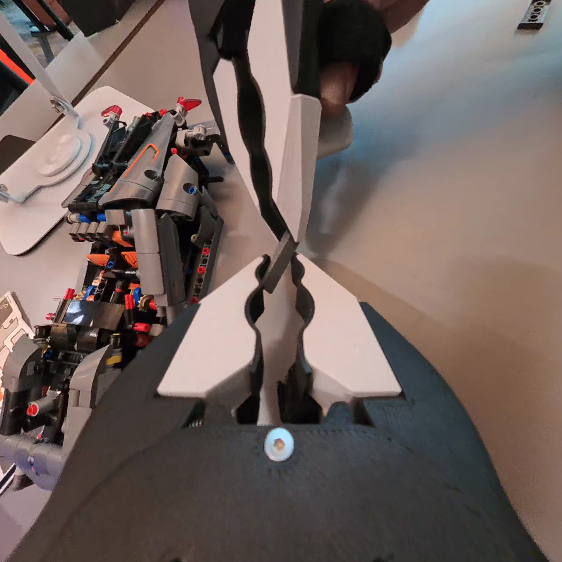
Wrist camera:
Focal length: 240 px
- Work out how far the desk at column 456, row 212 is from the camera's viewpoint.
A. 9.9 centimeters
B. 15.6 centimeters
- B.
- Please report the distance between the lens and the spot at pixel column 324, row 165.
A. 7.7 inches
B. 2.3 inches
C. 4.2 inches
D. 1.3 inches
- A.
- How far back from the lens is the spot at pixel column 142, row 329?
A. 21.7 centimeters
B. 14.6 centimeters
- B.
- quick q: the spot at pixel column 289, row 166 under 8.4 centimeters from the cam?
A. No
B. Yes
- A.
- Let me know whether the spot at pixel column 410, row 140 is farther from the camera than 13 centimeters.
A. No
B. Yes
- B.
